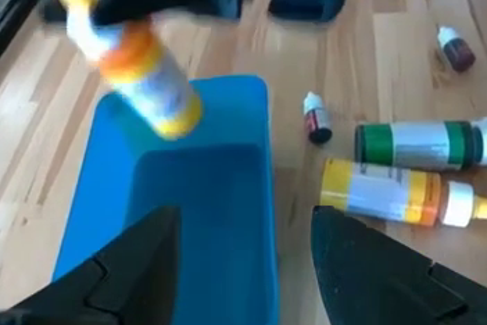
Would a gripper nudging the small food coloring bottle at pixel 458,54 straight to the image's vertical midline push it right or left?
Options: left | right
left
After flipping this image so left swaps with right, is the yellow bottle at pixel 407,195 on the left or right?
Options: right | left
left
